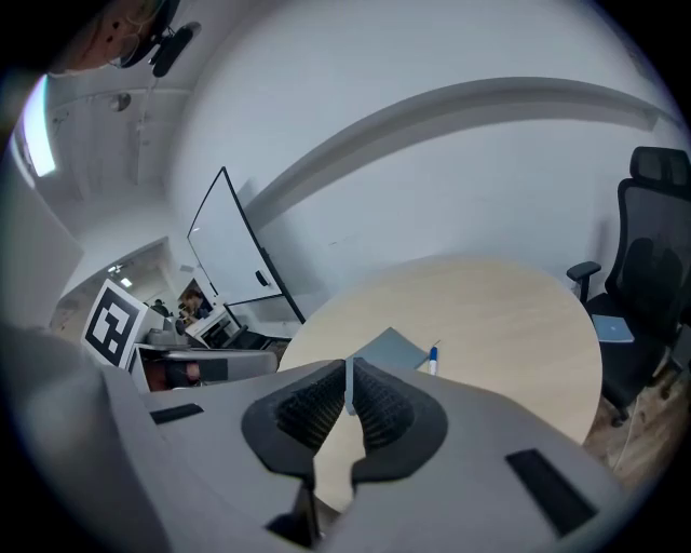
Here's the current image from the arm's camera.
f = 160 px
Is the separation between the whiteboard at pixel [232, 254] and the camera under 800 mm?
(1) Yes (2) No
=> (2)
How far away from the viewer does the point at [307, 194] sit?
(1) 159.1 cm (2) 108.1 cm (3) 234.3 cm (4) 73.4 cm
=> (2)
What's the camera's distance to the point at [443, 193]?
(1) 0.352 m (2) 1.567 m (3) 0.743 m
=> (3)
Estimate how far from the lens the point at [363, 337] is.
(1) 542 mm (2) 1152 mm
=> (1)
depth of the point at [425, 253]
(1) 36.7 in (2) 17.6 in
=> (1)
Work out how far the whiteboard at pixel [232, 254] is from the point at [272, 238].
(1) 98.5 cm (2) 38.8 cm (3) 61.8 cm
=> (2)
